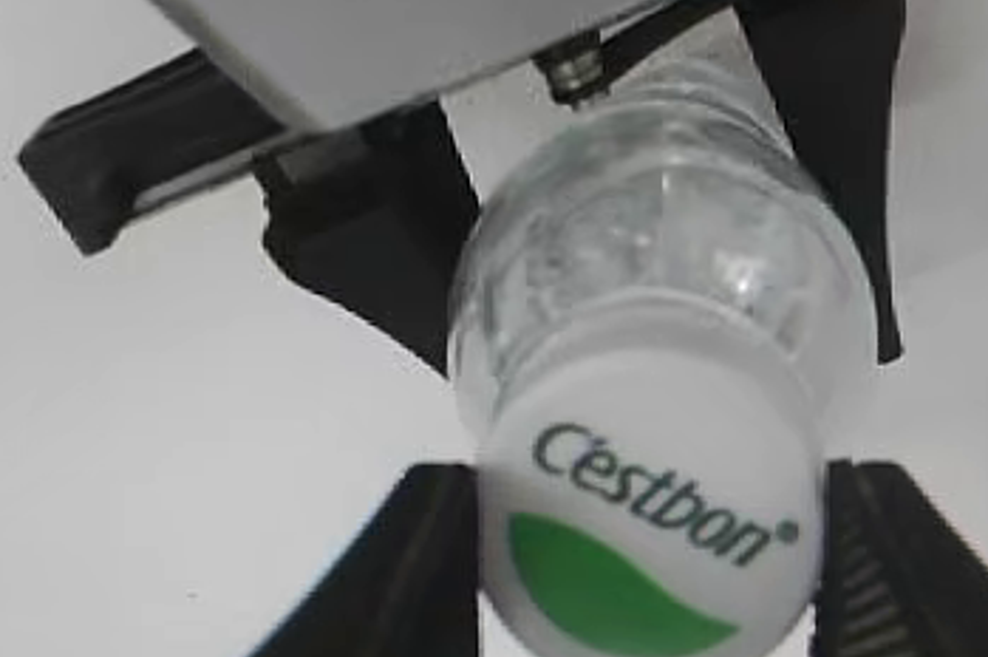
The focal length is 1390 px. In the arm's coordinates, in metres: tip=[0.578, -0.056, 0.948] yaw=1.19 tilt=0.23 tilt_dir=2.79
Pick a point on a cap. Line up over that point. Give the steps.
Cap: at (641, 559)
Going straight down, the gripper lands at: (656, 570)
Error right in the picture ~ -0.001 m
Error up in the picture ~ 0.003 m
Picture right, in the arm's axes = (cos(yaw), sin(yaw)) = (cos(1.19), sin(1.19)) = (0.372, 0.928)
Picture up, in the arm's axes = (-sin(yaw), cos(yaw)) = (-0.928, 0.372)
Move = error right * picture right + error up * picture up = -0.001 * (0.372, 0.928) + 0.003 * (-0.928, 0.372) = (-0.003, 0.000) m
New position = tip + move = (0.578, -0.056) + (-0.003, 0.000) = (0.575, -0.056) m
Length of the move = sqrt((-0.003)**2 + 0.000**2) = 0.003 m
Lined up already (within 0.02 m)? 0.003 < 0.02, so yes
